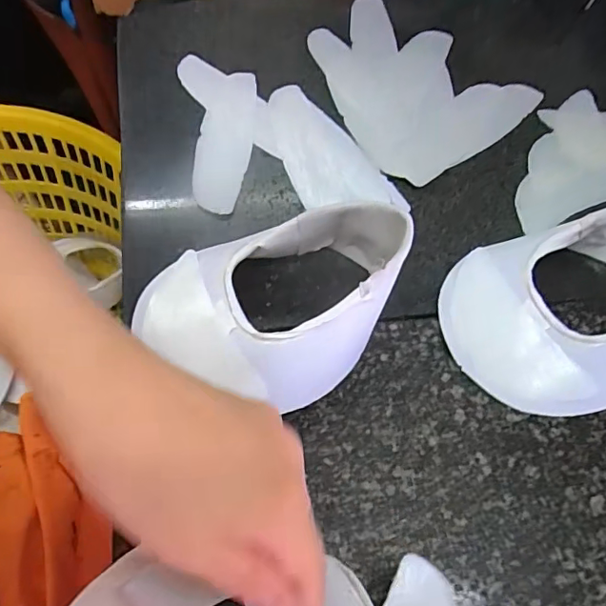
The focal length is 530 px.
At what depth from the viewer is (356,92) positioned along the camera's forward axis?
17.86 inches

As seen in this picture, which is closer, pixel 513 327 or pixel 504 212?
pixel 513 327

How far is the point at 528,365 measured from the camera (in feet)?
1.086

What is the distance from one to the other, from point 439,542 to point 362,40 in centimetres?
41.6

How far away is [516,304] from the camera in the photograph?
34.2cm

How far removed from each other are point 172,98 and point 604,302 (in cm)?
35.6

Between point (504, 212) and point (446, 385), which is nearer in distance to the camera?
point (446, 385)

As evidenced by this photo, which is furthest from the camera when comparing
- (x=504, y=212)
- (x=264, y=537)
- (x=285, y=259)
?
(x=504, y=212)

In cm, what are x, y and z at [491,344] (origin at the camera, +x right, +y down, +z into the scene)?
(11.8, 2.6, 33.7)

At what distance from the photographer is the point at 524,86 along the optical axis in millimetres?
467

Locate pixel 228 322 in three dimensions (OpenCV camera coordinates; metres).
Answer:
(-0.044, 0.012, 0.311)

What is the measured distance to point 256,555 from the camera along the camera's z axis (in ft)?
0.623

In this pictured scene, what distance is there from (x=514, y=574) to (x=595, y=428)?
103mm

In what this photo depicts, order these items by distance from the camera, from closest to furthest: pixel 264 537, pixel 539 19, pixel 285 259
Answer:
1. pixel 264 537
2. pixel 285 259
3. pixel 539 19

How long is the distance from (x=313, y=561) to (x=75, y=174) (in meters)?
0.684

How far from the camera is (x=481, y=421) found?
32.0cm

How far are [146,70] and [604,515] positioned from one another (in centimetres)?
45.3

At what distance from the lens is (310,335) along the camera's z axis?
295 mm

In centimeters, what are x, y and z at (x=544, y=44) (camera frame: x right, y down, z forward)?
(22.1, -23.6, 50.6)

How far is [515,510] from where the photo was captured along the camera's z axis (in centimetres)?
29.7

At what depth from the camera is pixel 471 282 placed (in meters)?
0.353

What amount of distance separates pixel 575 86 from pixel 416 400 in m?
0.333

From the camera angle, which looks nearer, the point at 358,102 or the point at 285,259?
the point at 285,259
